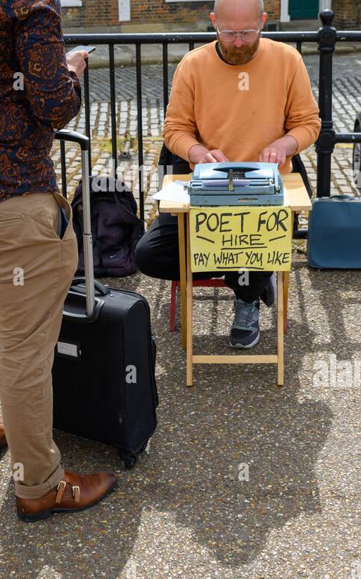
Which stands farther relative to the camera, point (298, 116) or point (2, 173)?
point (298, 116)

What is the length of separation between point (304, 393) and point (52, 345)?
4.99 ft

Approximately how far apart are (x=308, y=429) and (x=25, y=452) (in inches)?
51.5

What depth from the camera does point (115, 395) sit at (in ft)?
11.3

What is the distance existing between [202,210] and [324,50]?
6.41 feet

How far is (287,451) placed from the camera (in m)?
3.71

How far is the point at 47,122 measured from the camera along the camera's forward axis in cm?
281

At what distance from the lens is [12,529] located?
3215 mm

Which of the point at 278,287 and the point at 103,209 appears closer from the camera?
the point at 278,287

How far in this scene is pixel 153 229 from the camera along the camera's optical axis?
465cm

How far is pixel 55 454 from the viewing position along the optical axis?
3.23 m

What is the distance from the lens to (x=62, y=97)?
267cm

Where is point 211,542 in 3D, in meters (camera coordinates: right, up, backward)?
(0.10, -0.85, -3.15)

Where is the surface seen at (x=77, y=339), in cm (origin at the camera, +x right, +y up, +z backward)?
(-39, -19, -345)

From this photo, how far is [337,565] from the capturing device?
305cm

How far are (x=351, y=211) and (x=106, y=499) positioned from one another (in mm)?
2704

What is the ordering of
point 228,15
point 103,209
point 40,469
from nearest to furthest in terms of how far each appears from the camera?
point 40,469, point 228,15, point 103,209

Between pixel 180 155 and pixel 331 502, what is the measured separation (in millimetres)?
1898

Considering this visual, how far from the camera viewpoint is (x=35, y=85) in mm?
2641

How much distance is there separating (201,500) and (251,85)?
2093 millimetres

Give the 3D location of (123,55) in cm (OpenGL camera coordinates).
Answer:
(-137, 566, -2145)

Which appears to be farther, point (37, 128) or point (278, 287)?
point (278, 287)

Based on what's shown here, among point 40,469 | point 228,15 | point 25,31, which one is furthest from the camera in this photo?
point 228,15
